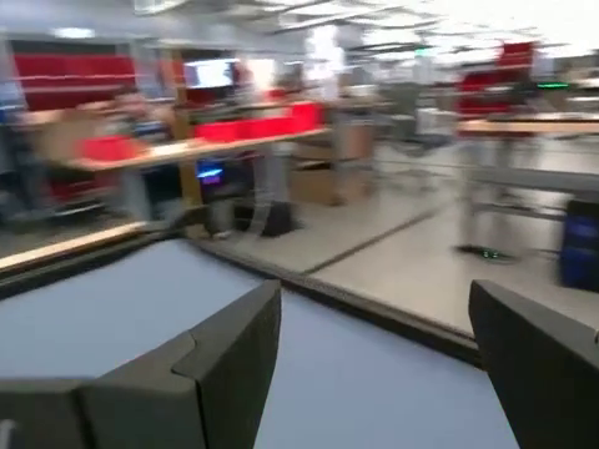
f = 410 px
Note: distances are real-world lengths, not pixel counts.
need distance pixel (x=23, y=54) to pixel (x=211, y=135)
1.73 m
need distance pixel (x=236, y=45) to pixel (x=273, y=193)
1.88 m
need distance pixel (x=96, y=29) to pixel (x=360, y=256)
3.05 m
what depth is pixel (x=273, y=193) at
3.26 m
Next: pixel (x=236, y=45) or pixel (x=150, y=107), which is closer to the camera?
pixel (x=150, y=107)
